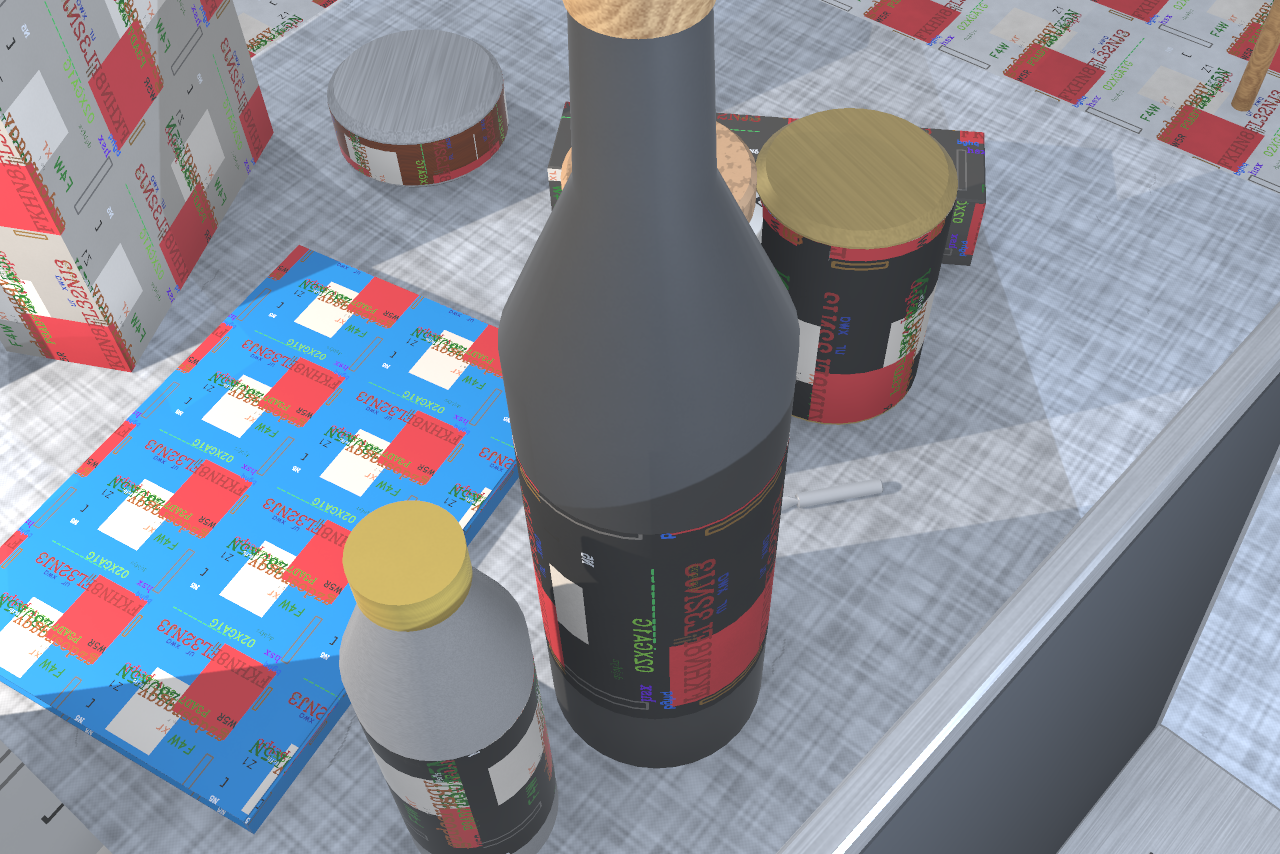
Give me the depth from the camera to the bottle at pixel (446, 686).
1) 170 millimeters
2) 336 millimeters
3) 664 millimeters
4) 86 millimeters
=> 2)
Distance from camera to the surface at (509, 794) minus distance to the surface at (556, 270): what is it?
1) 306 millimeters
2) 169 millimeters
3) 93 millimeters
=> 3)
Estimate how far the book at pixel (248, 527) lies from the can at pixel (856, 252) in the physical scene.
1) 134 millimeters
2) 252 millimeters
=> 2)
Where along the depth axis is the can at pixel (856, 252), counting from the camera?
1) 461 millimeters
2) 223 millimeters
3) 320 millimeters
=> 1)
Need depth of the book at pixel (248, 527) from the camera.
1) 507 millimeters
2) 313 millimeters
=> 1)
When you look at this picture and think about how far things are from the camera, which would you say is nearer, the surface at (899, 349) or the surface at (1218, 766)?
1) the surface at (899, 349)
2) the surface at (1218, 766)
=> 2)
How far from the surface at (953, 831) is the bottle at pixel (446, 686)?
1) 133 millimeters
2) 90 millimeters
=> 1)
